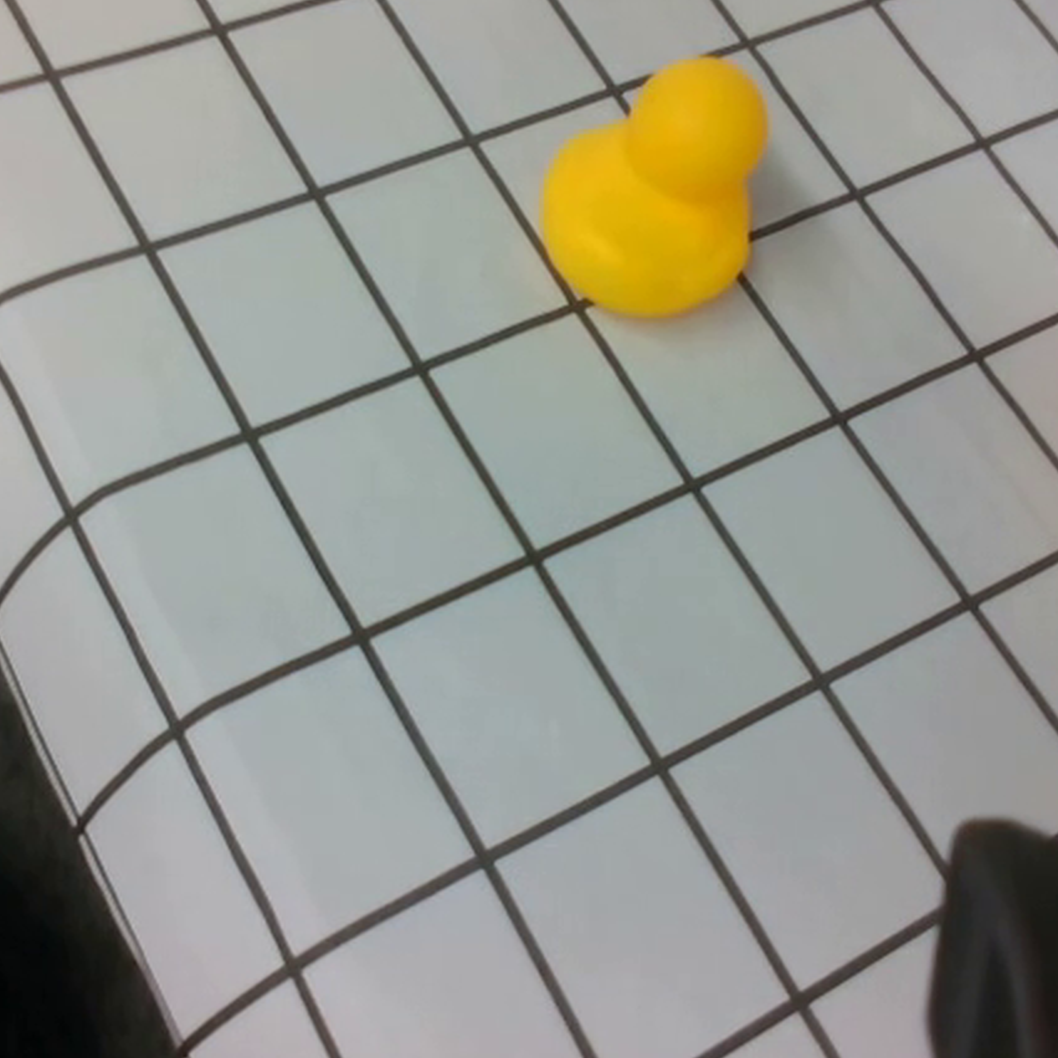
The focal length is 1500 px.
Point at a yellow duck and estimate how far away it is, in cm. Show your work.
Pixel: (644, 197)
Endpoints: (629, 315), (672, 65)
Size in the image = √((672 − 629)² + (315 − 65)²) = 254 px
Real size ≈ 6.4 cm
Depth = focal length × real size ÷ size in the image = 1500 × 6.4 ÷ 254 = 37.8 cm
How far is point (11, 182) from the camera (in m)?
0.384
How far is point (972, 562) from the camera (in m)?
0.394
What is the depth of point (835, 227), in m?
0.433
